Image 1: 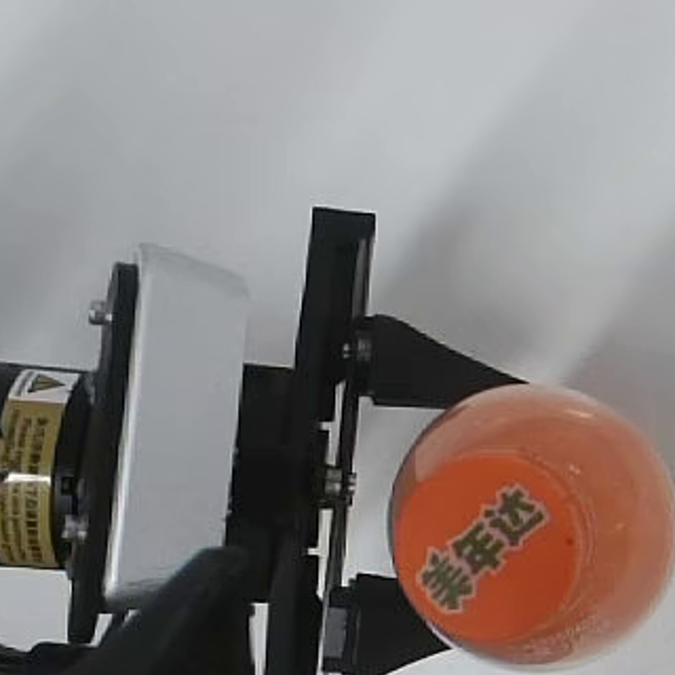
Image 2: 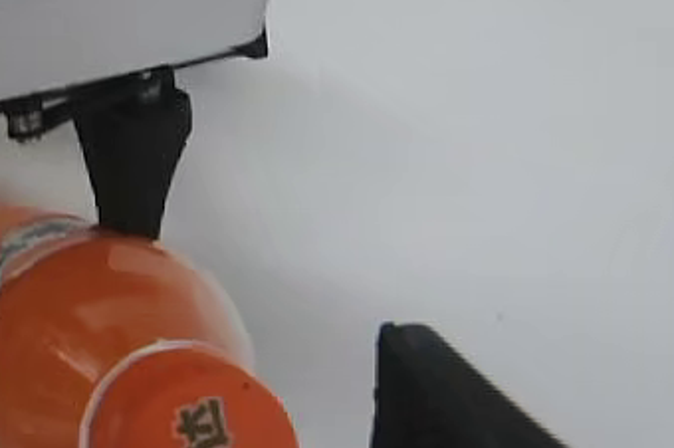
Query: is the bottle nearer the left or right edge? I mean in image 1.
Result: right
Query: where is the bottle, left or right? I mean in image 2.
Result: left
